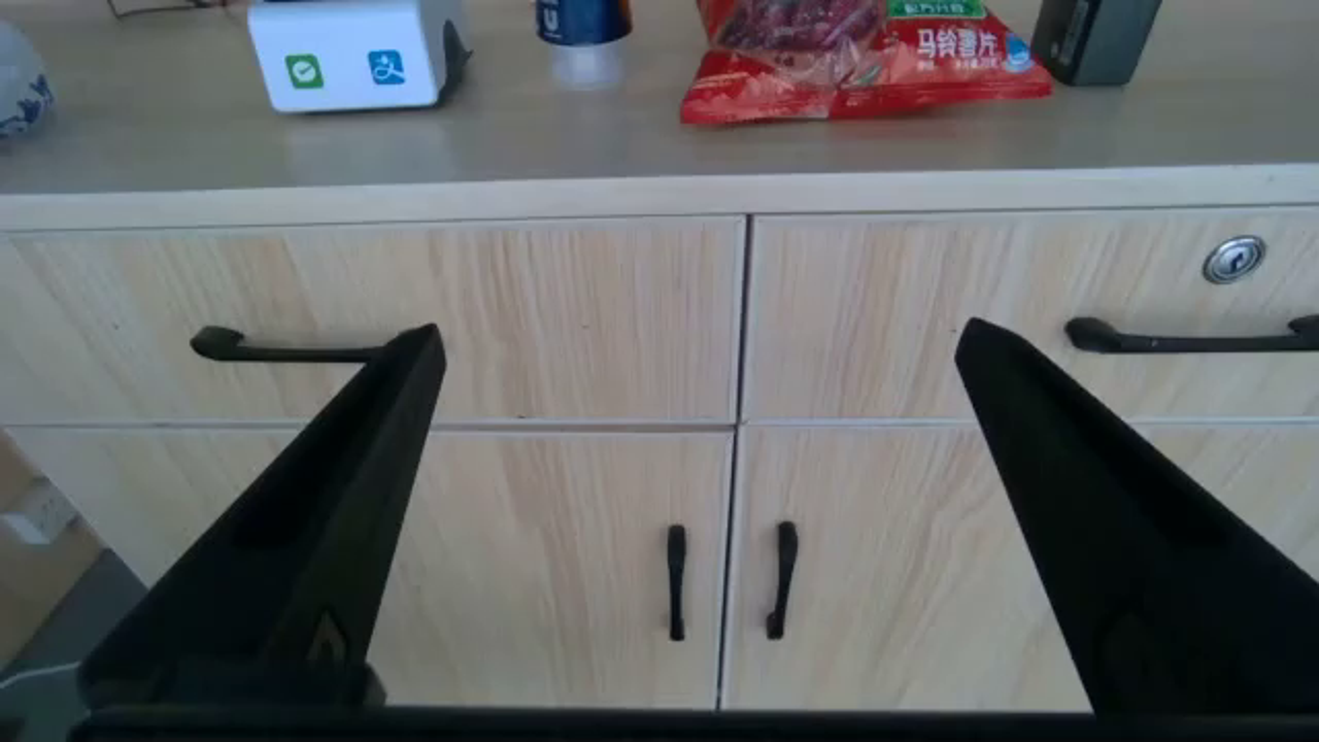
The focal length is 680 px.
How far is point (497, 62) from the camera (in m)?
0.413
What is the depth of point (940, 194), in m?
0.289
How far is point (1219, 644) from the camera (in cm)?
6.6
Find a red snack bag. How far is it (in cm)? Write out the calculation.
Location: (808, 58)
Endpoints: (703, 61), (1035, 61)
Span in the image = 1035 − 703 = 332 px
Physical span ≈ 14.8 cm
Depth = focal length × physical span ÷ span in the image = 680 × 14.8 ÷ 332 = 30.3 cm
